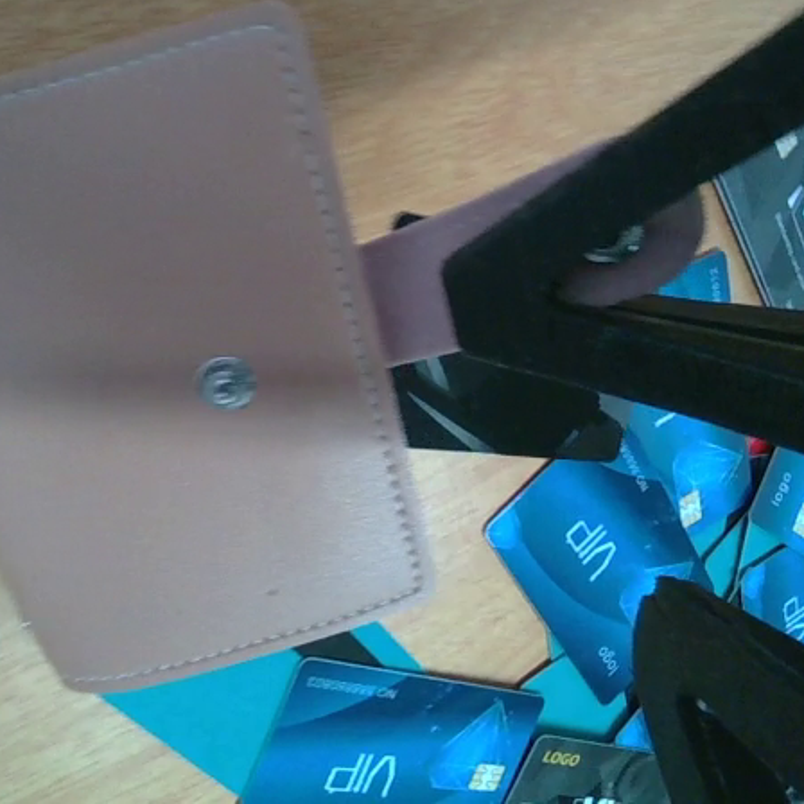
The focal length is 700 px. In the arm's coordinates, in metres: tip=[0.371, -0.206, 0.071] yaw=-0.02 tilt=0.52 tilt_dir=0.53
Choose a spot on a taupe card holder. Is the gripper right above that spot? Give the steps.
Taupe card holder: at (101, 252)
Going straight down, the gripper lands at: (245, 540)
Error right in the image: about -0.021 m
Error up in the image: about 0.049 m
Image right, in the arm's axes = (cos(yaw), sin(yaw)) = (cos(-0.02), sin(-0.02)) = (1.000, -0.020)
Image up, in the arm's axes = (-sin(yaw), cos(yaw)) = (0.020, 1.000)
Move = error right * image right + error up * image up = -0.021 * (1.000, -0.020) + 0.049 * (0.020, 1.000) = (-0.020, 0.049) m
New position = tip + move = (0.371, -0.206) + (-0.020, 0.049) = (0.351, -0.157) m
Length of the move = sqrt((-0.020)^2 + 0.049^2) = 0.053 m
Lined up (within 0.02 m)? 0.053 >= 0.02, so no
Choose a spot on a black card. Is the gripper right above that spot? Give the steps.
Black card: at (783, 194)
Going straight down, the gripper lands at: (245, 540)
Error right in the image: about 0.177 m
Error up in the image: about 0.065 m
Image right, in the arm's axes = (cos(yaw), sin(yaw)) = (cos(-0.02), sin(-0.02)) = (1.000, -0.020)
Image up, in the arm's axes = (-sin(yaw), cos(yaw)) = (0.020, 1.000)
Move = error right * image right + error up * image up = 0.177 * (1.000, -0.020) + 0.065 * (0.020, 1.000) = (0.178, 0.061) m
New position = tip + move = (0.371, -0.206) + (0.178, 0.061) = (0.549, -0.145) m
Length of the move = sqrt(0.178^2 + 0.061^2) = 0.188 m
Lined up (within 0.02 m)? 0.188 >= 0.02, so no
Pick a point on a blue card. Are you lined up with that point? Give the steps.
Blue card: at (363, 733)
Going straight down, the gripper lands at: (245, 540)
Error right in the image: about 0.044 m
Error up in the image: about -0.075 m
Image right, in the arm's axes = (cos(yaw), sin(yaw)) = (cos(-0.02), sin(-0.02)) = (1.000, -0.020)
Image up, in the arm's axes = (-sin(yaw), cos(yaw)) = (0.020, 1.000)
Move = error right * image right + error up * image up = 0.044 * (1.000, -0.020) + (-0.075) * (0.020, 1.000) = (0.042, -0.076) m
New position = tip + move = (0.371, -0.206) + (0.042, -0.076) = (0.413, -0.282) m
Length of the move = sqrt(0.042^2 + (-0.076)^2) = 0.087 m
Lined up (within 0.02 m)? 0.087 >= 0.02, so no
